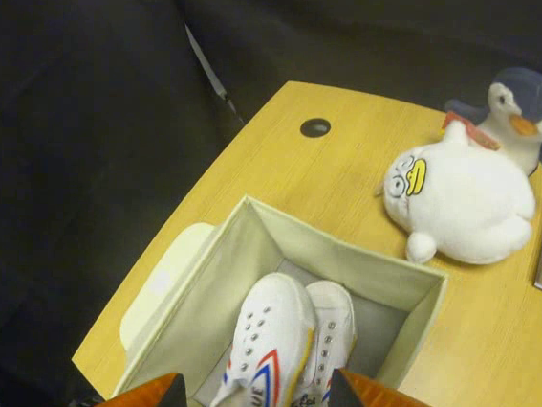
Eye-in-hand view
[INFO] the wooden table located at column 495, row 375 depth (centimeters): 25.1
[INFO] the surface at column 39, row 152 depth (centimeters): 63.6
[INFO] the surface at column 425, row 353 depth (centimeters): 30.4
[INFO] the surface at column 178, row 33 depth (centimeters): 75.8
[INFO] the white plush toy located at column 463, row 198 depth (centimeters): 30.4
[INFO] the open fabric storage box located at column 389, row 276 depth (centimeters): 26.2
